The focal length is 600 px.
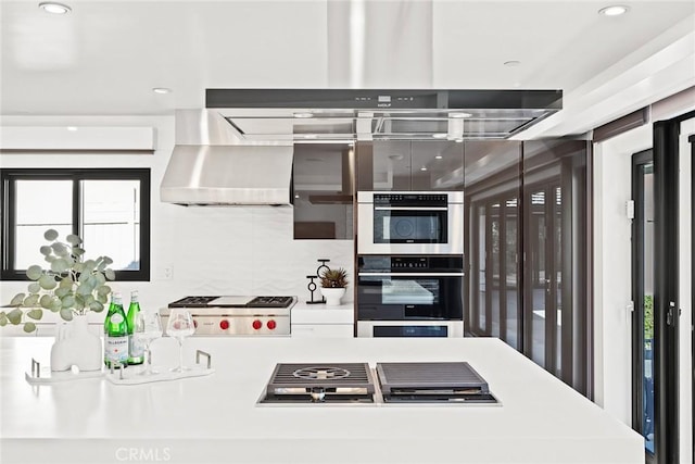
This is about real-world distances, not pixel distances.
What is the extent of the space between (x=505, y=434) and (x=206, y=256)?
3490mm

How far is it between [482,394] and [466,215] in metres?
2.45

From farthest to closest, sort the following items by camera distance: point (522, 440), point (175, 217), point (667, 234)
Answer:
point (175, 217), point (667, 234), point (522, 440)

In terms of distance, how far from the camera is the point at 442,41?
2777 millimetres

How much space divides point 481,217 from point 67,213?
319 centimetres

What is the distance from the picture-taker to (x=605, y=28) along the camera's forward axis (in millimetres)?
2580

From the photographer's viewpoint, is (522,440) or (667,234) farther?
(667,234)

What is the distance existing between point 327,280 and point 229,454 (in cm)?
301

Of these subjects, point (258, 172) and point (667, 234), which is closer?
point (667, 234)

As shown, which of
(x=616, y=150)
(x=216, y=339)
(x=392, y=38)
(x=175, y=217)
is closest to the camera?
(x=392, y=38)

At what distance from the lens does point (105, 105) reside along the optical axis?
4145mm

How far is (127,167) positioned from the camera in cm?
459

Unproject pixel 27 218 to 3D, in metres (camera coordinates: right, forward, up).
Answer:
(-2.53, 4.76, 0.10)

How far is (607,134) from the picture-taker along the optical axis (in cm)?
359

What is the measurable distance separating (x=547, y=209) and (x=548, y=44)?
1.39 meters

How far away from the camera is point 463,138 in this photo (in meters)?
2.35

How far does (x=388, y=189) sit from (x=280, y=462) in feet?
9.25

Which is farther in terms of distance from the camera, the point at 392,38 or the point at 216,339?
the point at 216,339

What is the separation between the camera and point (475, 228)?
402 centimetres

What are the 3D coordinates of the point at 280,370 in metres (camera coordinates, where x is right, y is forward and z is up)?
(-0.21, 1.92, -0.44)

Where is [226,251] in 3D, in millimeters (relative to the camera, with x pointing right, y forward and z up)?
(-921, 4574, -149)

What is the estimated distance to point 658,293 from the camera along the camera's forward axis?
3.14 metres

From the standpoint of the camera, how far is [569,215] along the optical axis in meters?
3.89
